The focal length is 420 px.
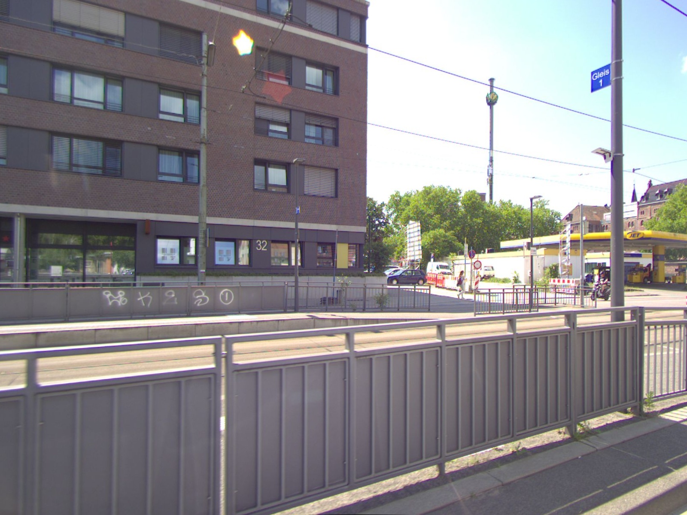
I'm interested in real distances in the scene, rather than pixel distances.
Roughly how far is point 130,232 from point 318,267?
9.82m

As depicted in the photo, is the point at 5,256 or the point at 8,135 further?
the point at 5,256

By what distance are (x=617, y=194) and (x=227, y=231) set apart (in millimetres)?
20222

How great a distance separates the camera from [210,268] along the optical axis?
2107 centimetres

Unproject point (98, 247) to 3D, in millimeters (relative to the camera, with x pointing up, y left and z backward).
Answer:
(449, 12091, -21378)

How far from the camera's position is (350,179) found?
25331 mm

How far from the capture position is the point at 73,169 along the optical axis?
62.9 feet

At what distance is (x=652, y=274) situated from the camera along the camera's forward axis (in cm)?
5144

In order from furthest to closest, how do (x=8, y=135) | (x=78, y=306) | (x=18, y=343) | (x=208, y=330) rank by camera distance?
(x=8, y=135) → (x=78, y=306) → (x=208, y=330) → (x=18, y=343)

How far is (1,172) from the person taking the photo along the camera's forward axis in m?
18.0

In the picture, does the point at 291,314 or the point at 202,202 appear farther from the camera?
the point at 202,202

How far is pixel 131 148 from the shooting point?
67.5 ft

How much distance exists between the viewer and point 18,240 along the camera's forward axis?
60.7ft

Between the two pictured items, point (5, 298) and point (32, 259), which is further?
point (32, 259)

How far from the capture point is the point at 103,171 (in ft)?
65.4

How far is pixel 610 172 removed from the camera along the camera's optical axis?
3.88 meters

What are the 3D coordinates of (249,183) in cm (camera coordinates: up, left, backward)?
(378, 496, -2254)

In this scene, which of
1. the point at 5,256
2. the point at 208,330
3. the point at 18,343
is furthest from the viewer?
the point at 5,256

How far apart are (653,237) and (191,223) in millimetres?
48715

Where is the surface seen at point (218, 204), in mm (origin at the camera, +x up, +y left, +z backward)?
(2578, 6349, -21850)

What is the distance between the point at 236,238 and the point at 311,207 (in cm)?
454

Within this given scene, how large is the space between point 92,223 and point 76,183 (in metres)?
2.67

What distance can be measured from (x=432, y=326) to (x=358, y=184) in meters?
15.3
